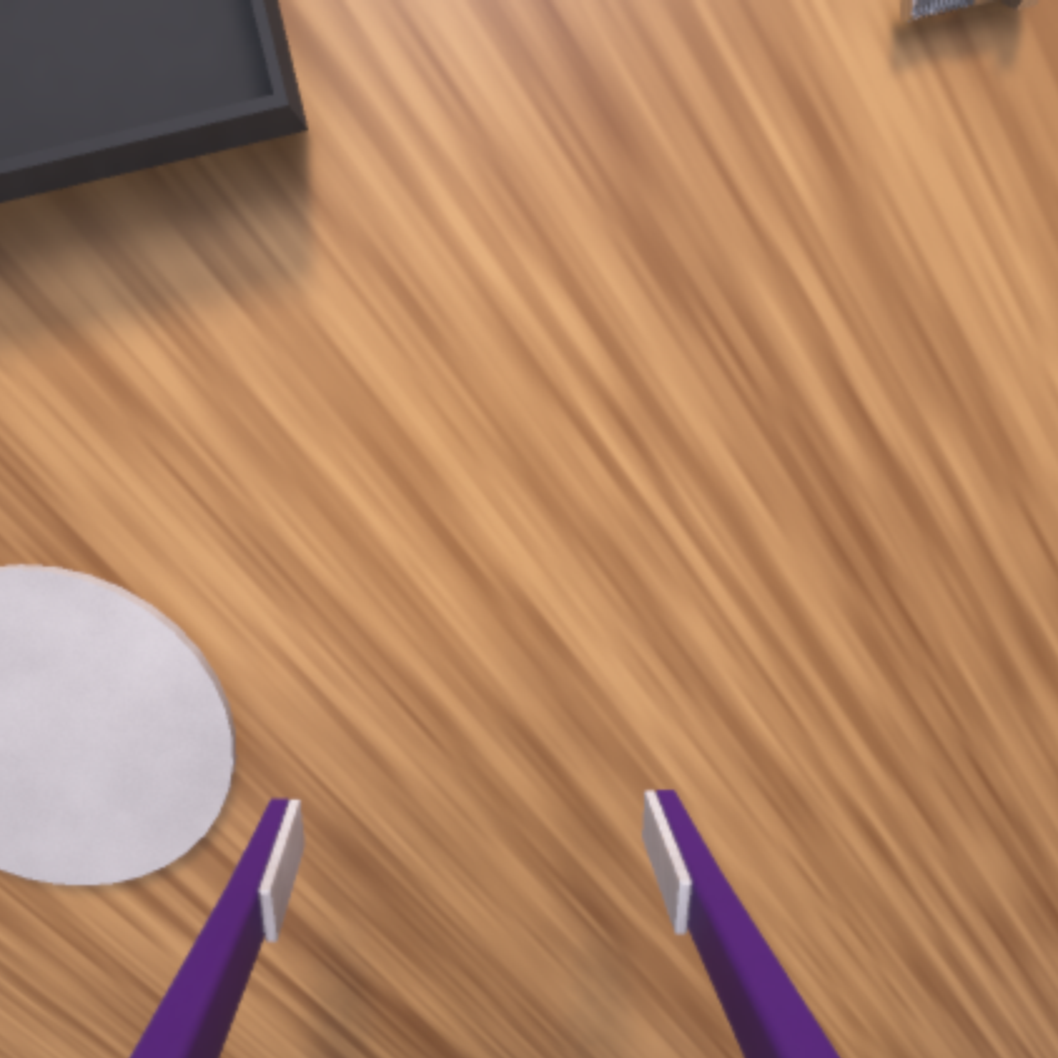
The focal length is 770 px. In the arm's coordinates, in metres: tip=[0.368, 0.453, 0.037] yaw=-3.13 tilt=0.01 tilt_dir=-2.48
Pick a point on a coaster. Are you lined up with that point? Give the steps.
Coaster: pixel (51, 725)
Where the gripper would land: (468, 685)
Error right in the picture: about -0.120 m
Error up in the picture: about -0.008 m
Picture right, in the arm's axes = (cos(yaw), sin(yaw)) = (cos(-3.13), sin(-3.13)) = (-1.000, -0.012)
Picture up, in the arm's axes = (-sin(yaw), cos(yaw)) = (0.012, -1.000)
Move = error right * picture right + error up * picture up = -0.120 * (-1.000, -0.012) + (-0.008) * (0.012, -1.000) = (0.120, 0.009) m
Target = tip + move = (0.368, 0.453) + (0.120, 0.009) = (0.488, 0.462) m
Length of the move = sqrt(0.120^2 + 0.009^2) = 0.120 m
Lined up (within 0.02 m)? 0.120 >= 0.02, so no
